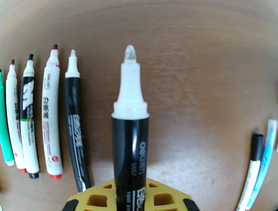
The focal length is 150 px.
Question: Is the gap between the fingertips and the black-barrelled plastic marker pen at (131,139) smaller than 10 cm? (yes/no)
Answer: yes

